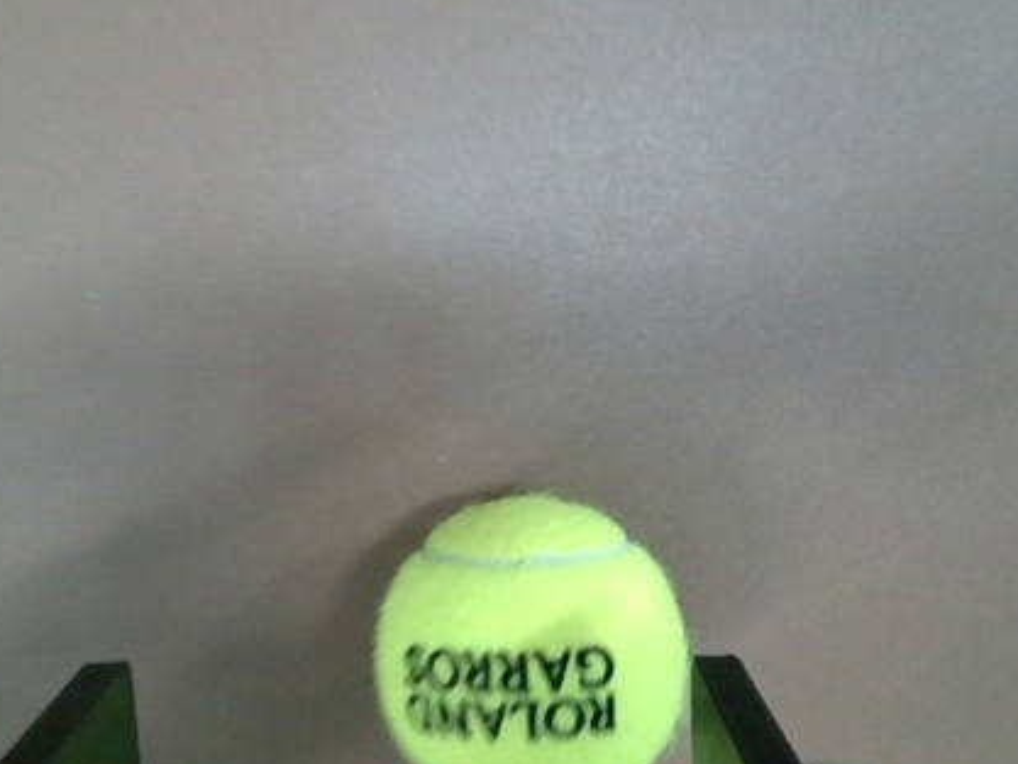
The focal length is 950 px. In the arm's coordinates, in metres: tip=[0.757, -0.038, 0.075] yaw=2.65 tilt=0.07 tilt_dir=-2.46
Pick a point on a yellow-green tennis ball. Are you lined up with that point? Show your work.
Yellow-green tennis ball: at (528, 640)
Going straight down, the gripper lands at: (420, 602)
Gap right in the picture ≈ 0.023 m
Gap up in the picture ≈ -0.005 m
Picture right, in the arm's axes = (cos(yaw), sin(yaw)) = (cos(2.65), sin(2.65)) = (-0.882, 0.472)
Picture up, in the arm's axes = (-sin(yaw), cos(yaw)) = (-0.472, -0.882)
Move = gap right × picture right + gap up × picture up = 0.023 × (-0.882, 0.472) + (-0.005) × (-0.472, -0.882) = (-0.018, 0.015) m
Target = tip + move = (0.757, -0.038) + (-0.018, 0.015) = (0.739, -0.023) m
Distance to move = √((-0.018)² + 0.015²) = 0.023 m
Lined up (within 0.02 m)? 0.023 ≥ 0.02, so no
